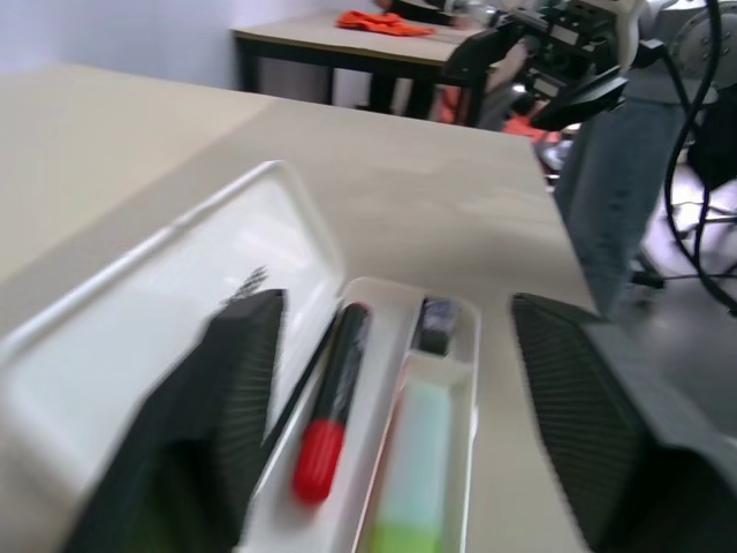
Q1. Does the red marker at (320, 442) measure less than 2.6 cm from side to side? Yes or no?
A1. yes

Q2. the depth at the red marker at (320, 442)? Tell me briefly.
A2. Maybe 18 cm.

